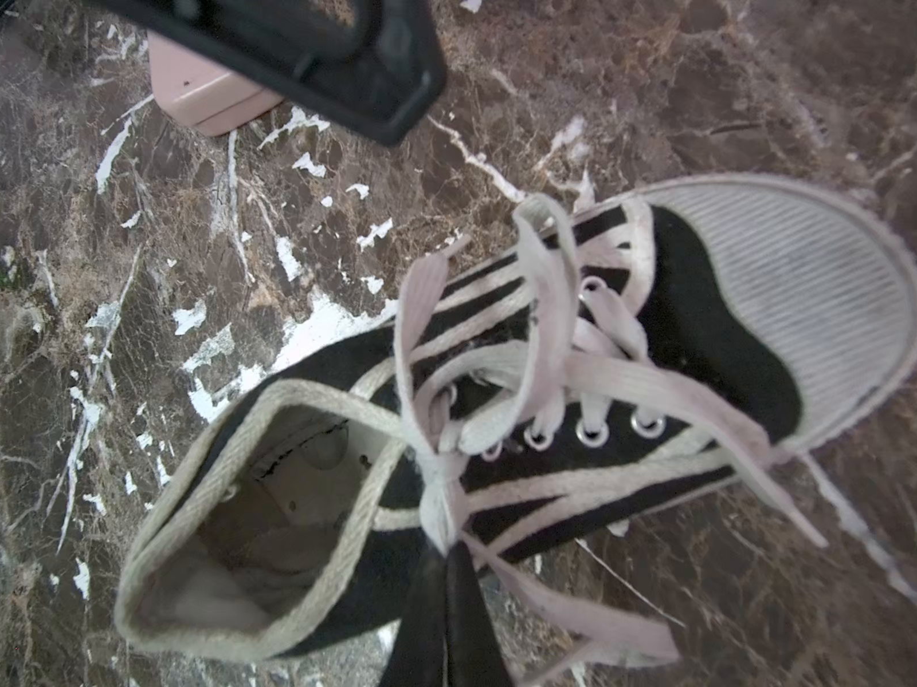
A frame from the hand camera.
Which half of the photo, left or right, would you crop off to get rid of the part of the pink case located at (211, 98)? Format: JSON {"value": "left"}
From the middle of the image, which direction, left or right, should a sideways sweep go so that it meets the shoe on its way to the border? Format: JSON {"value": "right"}
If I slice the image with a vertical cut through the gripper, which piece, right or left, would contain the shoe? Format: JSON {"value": "right"}
